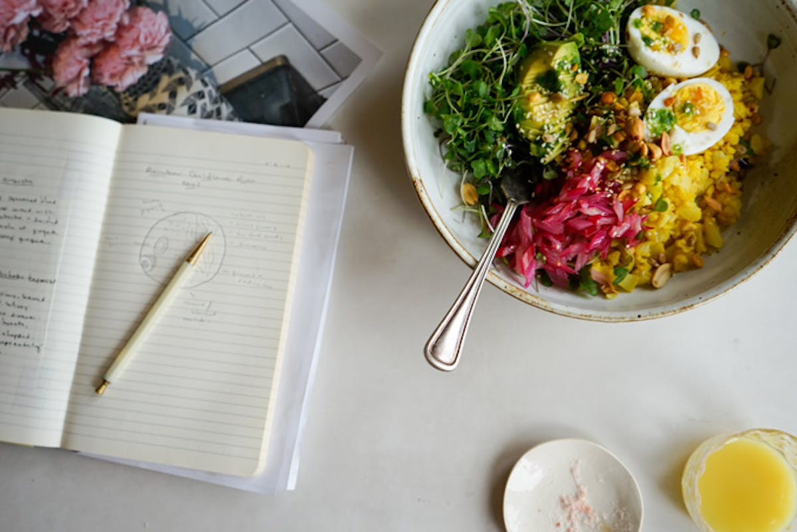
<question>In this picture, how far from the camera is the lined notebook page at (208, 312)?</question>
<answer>58.8 centimetres</answer>
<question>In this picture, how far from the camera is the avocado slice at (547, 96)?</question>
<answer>53.9 centimetres</answer>
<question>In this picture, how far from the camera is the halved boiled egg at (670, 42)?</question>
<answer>54.5 centimetres</answer>
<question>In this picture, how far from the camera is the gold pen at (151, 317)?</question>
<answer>58.5 centimetres</answer>
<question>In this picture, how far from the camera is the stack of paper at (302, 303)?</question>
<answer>59.7 centimetres</answer>
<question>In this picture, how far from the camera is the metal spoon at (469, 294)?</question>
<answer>51.7 centimetres</answer>
